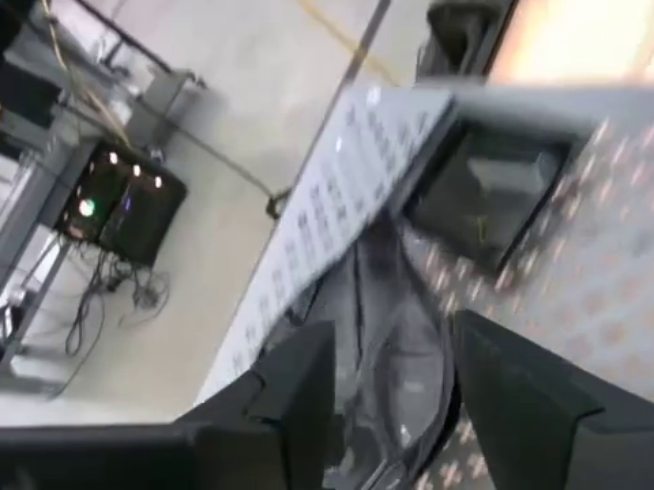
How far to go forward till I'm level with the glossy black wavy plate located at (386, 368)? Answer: The glossy black wavy plate located at (386, 368) is 3.9 cm ahead.
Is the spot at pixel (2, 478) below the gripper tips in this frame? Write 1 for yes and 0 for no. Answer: 1.
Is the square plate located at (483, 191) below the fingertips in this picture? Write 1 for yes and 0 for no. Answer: 0.
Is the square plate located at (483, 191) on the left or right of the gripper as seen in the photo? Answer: Right.
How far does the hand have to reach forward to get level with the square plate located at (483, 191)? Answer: 8.2 cm along the approach axis.
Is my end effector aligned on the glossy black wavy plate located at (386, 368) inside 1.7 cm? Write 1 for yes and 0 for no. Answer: 0
